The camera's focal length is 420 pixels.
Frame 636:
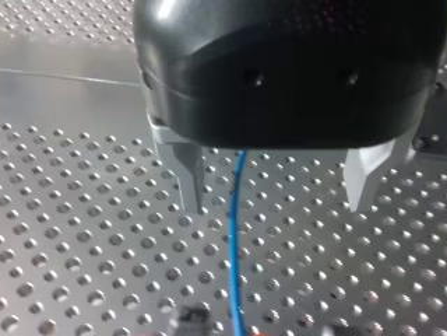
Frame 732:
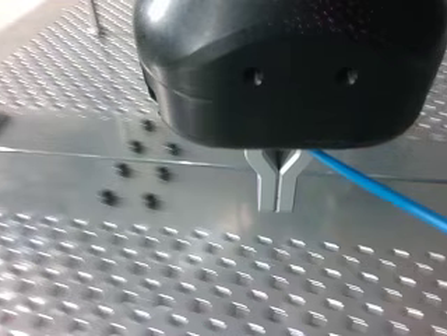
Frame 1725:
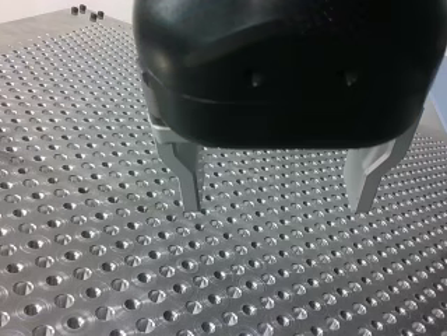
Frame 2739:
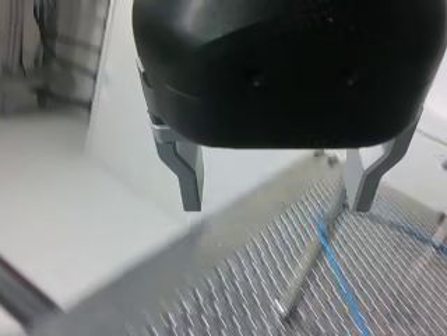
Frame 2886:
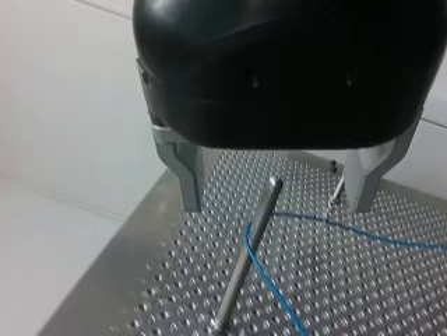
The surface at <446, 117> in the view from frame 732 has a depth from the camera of 353 millimetres.
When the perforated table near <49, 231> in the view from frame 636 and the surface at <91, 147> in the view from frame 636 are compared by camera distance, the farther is the surface at <91, 147> in the view from frame 636.
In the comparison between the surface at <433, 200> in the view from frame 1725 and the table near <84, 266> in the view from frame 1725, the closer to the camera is the table near <84, 266> in the view from frame 1725.
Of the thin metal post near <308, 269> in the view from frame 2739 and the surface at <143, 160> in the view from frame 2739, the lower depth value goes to the thin metal post near <308, 269> in the view from frame 2739.
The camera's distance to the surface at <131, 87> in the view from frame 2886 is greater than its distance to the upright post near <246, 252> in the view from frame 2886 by 973 millimetres.
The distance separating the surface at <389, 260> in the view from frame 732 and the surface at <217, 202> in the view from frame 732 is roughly 115 millimetres.
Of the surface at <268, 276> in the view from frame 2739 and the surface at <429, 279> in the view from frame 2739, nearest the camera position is the surface at <268, 276> in the view from frame 2739.
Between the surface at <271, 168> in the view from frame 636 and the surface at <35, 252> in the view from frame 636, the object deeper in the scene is the surface at <271, 168> in the view from frame 636.
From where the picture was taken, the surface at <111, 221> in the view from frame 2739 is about 1517 millimetres away.
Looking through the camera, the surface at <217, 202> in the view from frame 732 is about 288 millimetres away.
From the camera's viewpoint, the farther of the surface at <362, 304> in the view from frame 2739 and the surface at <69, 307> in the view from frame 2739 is the surface at <362, 304> in the view from frame 2739.
